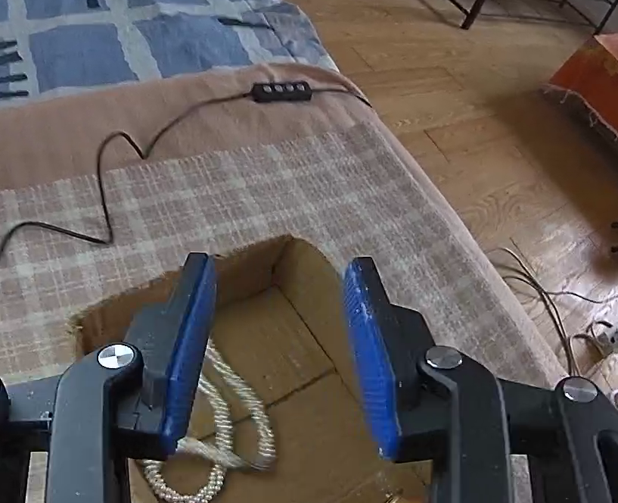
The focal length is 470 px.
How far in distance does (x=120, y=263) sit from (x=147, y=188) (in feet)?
0.248

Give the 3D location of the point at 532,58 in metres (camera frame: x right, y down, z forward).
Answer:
(0.933, -0.733, 1.630)

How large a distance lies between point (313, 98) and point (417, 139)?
62.9 centimetres

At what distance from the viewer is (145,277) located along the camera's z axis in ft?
1.085

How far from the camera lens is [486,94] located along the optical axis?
1319 millimetres

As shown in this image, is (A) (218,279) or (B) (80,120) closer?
(A) (218,279)

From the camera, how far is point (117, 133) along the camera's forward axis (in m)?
0.389

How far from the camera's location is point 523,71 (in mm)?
1514

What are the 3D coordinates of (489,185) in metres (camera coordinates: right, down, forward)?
(0.436, -0.144, 1.064)

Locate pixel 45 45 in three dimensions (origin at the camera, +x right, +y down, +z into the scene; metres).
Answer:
(-0.308, -0.226, 0.440)

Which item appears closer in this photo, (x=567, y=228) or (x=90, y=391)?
(x=90, y=391)

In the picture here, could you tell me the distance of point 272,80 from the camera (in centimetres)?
49.8

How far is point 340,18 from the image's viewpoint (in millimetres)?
1295

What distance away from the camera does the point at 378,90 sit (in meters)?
1.141

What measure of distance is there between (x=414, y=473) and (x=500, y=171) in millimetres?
976

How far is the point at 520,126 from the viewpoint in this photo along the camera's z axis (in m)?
1.274

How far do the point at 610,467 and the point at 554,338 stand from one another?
93.9cm

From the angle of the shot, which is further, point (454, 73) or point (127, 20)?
point (454, 73)

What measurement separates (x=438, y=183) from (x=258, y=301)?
76.1cm

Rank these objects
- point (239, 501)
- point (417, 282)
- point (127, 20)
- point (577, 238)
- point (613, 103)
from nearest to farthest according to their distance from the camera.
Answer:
point (239, 501), point (417, 282), point (127, 20), point (577, 238), point (613, 103)

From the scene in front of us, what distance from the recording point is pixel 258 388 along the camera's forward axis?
308mm

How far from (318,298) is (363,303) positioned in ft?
0.729

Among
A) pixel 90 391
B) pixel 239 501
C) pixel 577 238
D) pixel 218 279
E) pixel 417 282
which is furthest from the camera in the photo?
pixel 577 238
